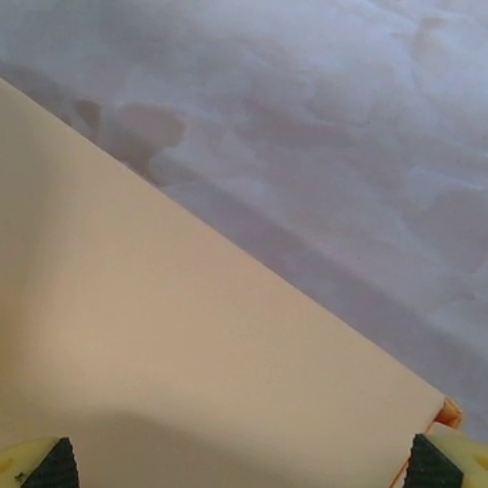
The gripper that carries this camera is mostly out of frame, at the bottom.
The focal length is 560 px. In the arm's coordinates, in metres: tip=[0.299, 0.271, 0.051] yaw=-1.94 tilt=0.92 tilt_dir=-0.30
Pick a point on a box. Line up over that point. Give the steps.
Box: pixel (155, 320)
Where the gripper would land: (246, 468)
Gap right in the image ~ -0.016 m
Gap up in the image ~ 0.026 m
Image right, in the arm's axes = (cos(yaw), sin(yaw)) = (cos(-1.94), sin(-1.94)) = (-0.361, -0.933)
Image up, in the arm's axes = (-sin(yaw), cos(yaw)) = (0.933, -0.361)
Move = gap right * image right + gap up * image up = -0.016 * (-0.361, -0.933) + 0.026 * (0.933, -0.361) = (0.030, 0.006) m
Goal = tip + move = (0.299, 0.271) + (0.030, 0.006) = (0.329, 0.277) m
Distance to move = sqrt(0.030**2 + 0.006**2) = 0.031 m
Lined up to begin with (within 0.02 m)? 0.031 >= 0.02, so no
